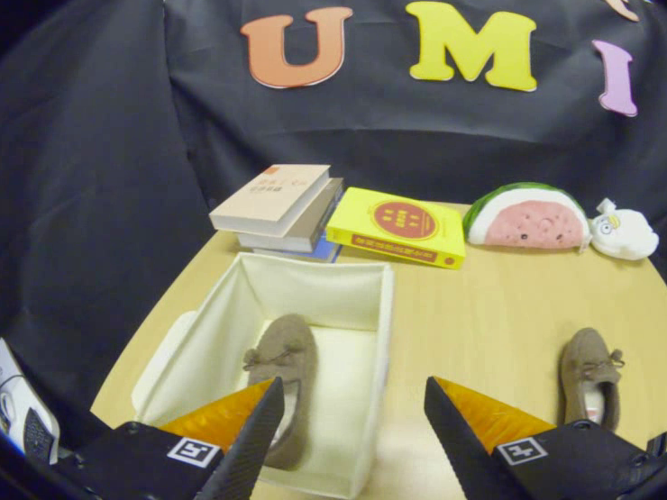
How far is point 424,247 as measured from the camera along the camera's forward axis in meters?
0.506

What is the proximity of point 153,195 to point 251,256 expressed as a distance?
2.360ft

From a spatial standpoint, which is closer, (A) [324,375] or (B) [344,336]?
(A) [324,375]

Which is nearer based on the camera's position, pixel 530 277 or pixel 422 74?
pixel 530 277

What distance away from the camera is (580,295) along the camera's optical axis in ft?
1.331

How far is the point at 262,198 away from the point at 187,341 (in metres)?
0.388

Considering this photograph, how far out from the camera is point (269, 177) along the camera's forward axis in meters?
0.672

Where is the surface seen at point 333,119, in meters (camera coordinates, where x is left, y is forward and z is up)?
(0.010, 0.760, 0.431)

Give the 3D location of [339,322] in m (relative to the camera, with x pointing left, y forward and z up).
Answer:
(-0.006, 0.367, -0.108)

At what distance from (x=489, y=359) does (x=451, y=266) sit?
227 millimetres

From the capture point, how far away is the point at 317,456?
24.0 centimetres

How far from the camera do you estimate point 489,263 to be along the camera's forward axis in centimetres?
52.3

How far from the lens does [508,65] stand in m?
0.523

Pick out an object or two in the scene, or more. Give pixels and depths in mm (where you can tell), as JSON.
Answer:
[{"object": "open storage box", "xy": [380, 349]}, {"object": "table", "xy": [490, 313], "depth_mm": 415}]

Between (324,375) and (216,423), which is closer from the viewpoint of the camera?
(216,423)

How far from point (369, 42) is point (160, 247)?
0.965 meters

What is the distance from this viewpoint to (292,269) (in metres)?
0.320

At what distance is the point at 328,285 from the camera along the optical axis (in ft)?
1.056
